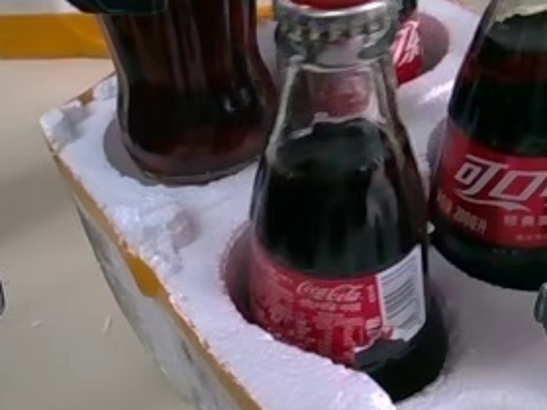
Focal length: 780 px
Prompt: The surface at (x=383, y=44) and the surface at (x=412, y=318): distance (centimeters)? Reply in plain English.
Response: Roughly 8.0 cm in a straight line.

Prompt: Which is at a greater distance from the camera, the surface at (x=155, y=261) or the surface at (x=383, y=44)? Reply in plain English.
Response: Looks like the surface at (x=155, y=261).

Prompt: What's the range from the camera to the surface at (x=146, y=381) (centimeters)? Reply in plain English.
Response: 32.6 cm or so.

Prompt: Estimate the camera's range to the surface at (x=118, y=0). I need it in centimeters. Reply in plain English.
Response: I'd estimate 23.2 cm.

Prompt: How far apart, point to point, are the surface at (x=155, y=261) and the surface at (x=118, y=0) (centimeters)? Reply in plain English.
Response: 7.9 cm or so.

